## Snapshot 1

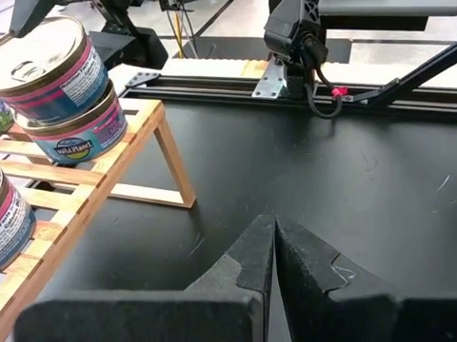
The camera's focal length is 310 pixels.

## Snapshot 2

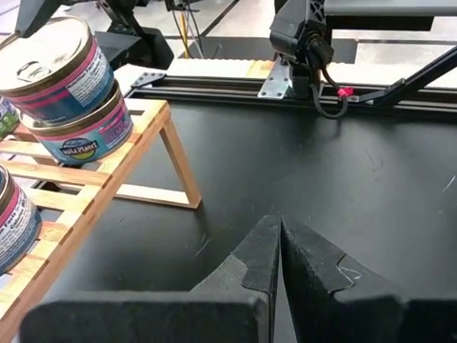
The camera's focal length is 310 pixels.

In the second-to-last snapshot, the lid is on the left.
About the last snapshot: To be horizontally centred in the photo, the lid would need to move right.
